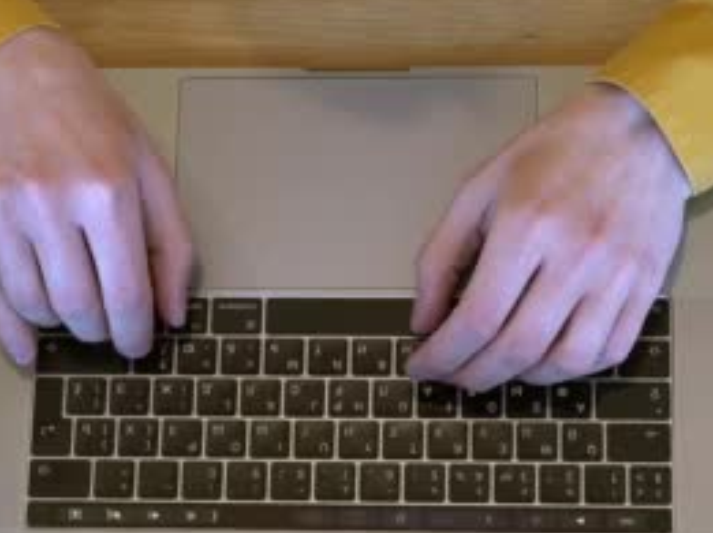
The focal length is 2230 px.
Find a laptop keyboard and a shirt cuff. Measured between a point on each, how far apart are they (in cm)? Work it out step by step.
Laptop keyboard: at (342, 430), depth ≈ 92.6 cm
Shirt cuff: at (708, 91), depth ≈ 91.8 cm
Offset across the image ≈ 20.5 cm
Depth offset = 92.6 − 91.8 = 0.8 cm
Straight-line distance = √(offset across the image² + depth offset²) = √(20.5² + 0.8²) = 20.5 cm
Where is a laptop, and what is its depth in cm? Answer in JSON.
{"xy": [351, 455], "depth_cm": 92.4}
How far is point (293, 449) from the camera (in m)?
0.926
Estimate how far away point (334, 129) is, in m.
0.963
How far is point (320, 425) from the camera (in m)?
0.926
